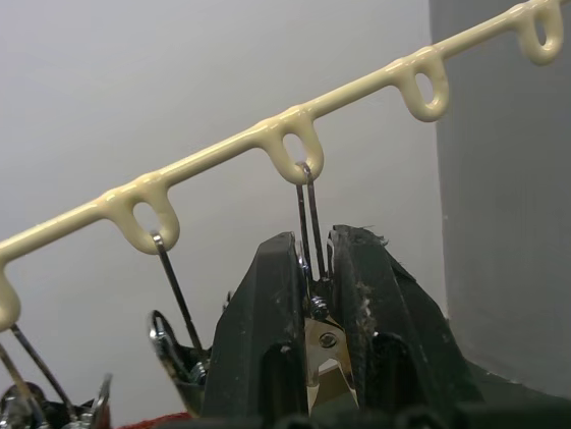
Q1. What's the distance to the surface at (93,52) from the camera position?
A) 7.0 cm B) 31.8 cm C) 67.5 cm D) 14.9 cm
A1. C) 67.5 cm

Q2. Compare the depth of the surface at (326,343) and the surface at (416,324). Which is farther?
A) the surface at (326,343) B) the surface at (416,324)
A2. A) the surface at (326,343)

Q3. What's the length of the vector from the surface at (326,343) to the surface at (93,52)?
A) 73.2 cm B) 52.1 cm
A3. A) 73.2 cm

